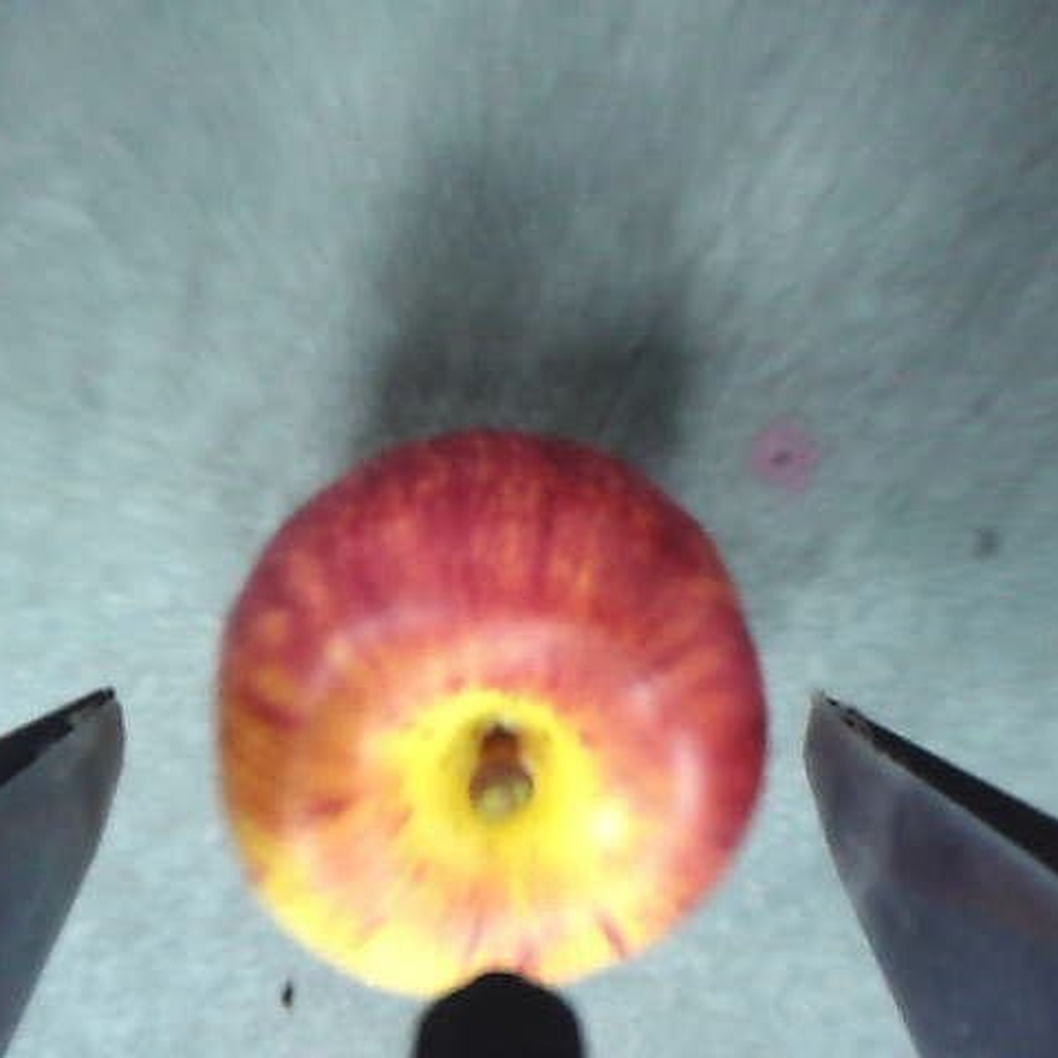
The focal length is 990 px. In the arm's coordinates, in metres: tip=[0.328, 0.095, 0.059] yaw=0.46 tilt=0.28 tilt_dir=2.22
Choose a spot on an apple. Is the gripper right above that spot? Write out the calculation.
Apple: at (492, 706)
Going straight down, the gripper lands at: (485, 718)
Error right in the image: about 0.002 m
Error up in the image: about 0.008 m
Image right, in the arm's axes = (cos(yaw), sin(yaw)) = (cos(0.46), sin(0.46)) = (0.896, 0.444)
Image up, in the arm's axes = (-sin(yaw), cos(yaw)) = (-0.444, 0.896)
Move = error right * image right + error up * image up = 0.002 * (0.896, 0.444) + 0.008 * (-0.444, 0.896) = (-0.002, 0.008) m
Goal = tip + move = (0.328, 0.095) + (-0.002, 0.008) = (0.326, 0.103) m
Distance to move = sqrt((-0.002)^2 + 0.008^2) = 0.008 m
Lined up (within 0.02 m)? 0.008 < 0.02, so yes
